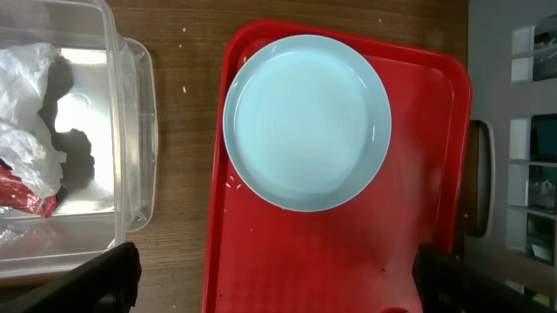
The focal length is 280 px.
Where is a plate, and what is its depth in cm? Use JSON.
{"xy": [306, 122], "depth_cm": 31.6}
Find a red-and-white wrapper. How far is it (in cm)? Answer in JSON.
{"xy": [21, 196], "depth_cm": 24.9}
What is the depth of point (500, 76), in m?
0.323
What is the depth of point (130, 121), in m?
0.267
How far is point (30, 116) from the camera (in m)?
0.233
